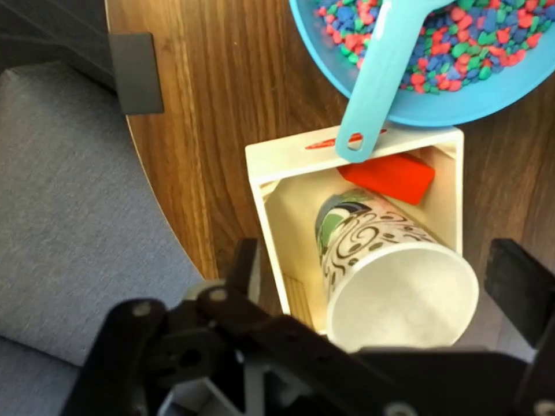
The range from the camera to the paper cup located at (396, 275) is 235 mm.
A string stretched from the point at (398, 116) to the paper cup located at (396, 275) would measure 89 mm.
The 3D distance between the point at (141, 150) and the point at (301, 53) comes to 128 mm.
